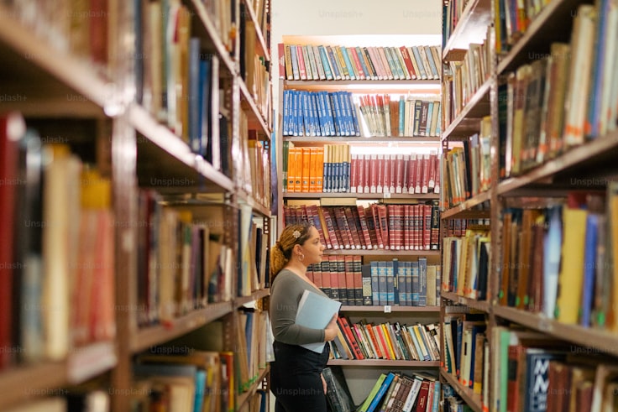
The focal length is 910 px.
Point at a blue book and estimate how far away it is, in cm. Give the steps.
Location: (589, 269)
Endpoints: (585, 327), (593, 214)
Span in the image = sqrt((593 - 585)**2 + (327 - 214)**2) = 113 px
Physical span ~ 26.7 cm
Depth = focal length * physical span / span in the image = 910 * 26.7 / 113 = 215.0 cm
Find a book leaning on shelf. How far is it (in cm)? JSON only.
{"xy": [337, 392], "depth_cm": 463.1}
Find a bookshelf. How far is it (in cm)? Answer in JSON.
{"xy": [361, 194], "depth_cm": 461.8}
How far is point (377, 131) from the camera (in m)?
4.631
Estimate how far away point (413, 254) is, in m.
4.641
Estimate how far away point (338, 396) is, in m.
4.631
